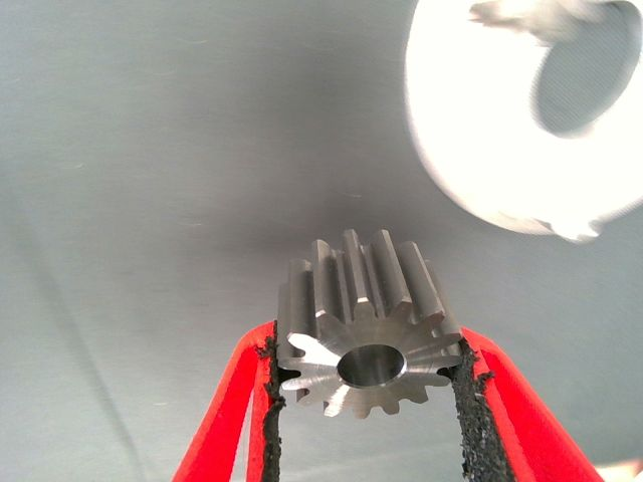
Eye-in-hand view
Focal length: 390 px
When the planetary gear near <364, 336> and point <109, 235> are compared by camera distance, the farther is point <109, 235>.
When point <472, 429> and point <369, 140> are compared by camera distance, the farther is point <369, 140>.
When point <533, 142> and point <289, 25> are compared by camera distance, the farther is point <533, 142>.
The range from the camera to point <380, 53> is 0.142 m.
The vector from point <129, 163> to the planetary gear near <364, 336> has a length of 0.120 m.
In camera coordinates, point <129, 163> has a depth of 0.149 m.
